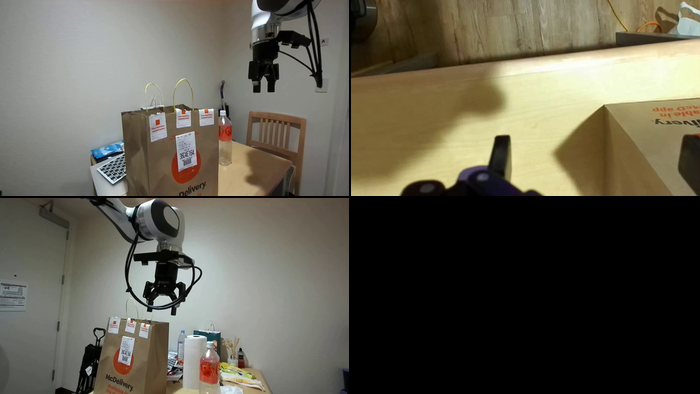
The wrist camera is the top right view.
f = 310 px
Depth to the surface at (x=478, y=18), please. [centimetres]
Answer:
It's about 130.4 cm away.
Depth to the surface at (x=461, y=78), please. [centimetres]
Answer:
It's about 58.0 cm away.
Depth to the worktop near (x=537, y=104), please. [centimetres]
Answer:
It's about 59.8 cm away.
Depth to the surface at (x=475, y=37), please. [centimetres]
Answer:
It's about 132.1 cm away.
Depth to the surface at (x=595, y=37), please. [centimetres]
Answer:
It's about 134.4 cm away.
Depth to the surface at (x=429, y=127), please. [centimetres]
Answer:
It's about 59.7 cm away.
